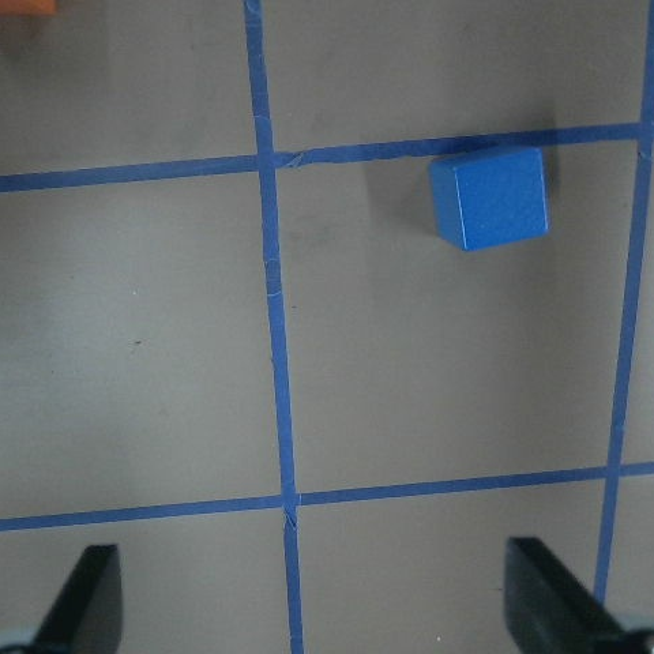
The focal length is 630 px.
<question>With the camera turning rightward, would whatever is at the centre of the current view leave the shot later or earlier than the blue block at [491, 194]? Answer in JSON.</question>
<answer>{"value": "earlier"}</answer>
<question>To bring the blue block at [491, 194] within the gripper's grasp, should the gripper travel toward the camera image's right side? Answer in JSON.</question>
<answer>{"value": "yes"}</answer>
